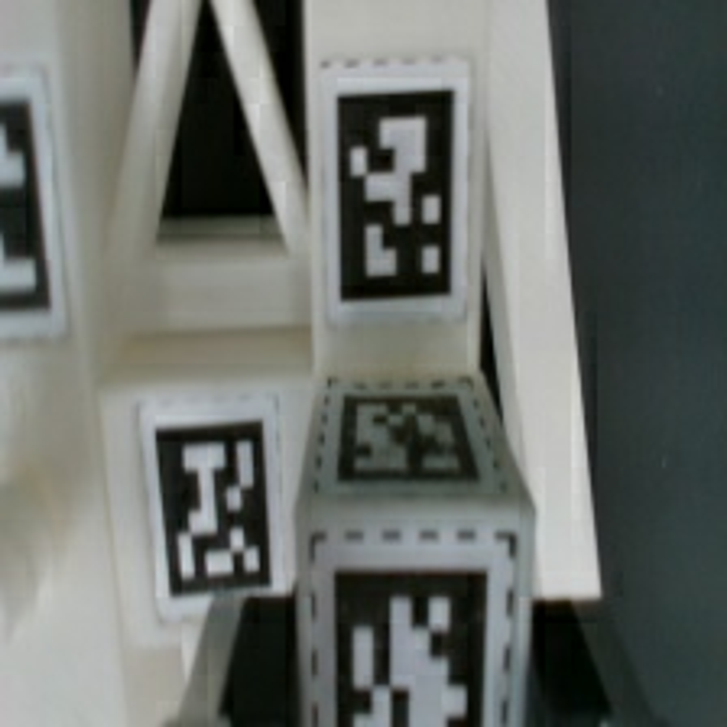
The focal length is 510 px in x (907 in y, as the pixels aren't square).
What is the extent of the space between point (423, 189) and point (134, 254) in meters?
0.056

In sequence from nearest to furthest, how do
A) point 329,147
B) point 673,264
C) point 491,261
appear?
point 329,147 < point 491,261 < point 673,264

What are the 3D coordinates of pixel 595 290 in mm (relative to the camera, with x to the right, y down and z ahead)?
(85, -14, 193)

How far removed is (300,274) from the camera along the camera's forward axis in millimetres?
101

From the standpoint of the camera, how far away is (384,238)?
0.300ft

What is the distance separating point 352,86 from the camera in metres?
0.087

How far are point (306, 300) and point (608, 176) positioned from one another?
13.3 centimetres

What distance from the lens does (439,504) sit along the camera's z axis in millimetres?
64

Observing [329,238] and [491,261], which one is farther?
[491,261]

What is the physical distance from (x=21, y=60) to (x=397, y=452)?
0.074 metres

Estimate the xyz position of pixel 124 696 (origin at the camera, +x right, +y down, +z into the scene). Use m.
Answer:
(-0.051, 0.040, 0.107)

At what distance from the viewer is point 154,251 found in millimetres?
100

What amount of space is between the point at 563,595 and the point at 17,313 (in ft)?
0.543

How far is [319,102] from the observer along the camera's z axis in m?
0.087

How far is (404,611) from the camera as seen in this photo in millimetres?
65

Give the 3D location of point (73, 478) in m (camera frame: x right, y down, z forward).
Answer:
(-0.056, 0.013, 0.098)

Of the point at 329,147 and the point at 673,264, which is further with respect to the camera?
the point at 673,264

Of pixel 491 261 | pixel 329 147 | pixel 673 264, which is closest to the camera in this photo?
pixel 329 147

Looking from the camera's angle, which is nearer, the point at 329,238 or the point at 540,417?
the point at 329,238

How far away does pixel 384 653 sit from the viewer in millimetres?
66

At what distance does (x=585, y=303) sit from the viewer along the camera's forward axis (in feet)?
0.635

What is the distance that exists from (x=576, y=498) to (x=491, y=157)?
0.235ft

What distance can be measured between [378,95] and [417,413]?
1.26 inches
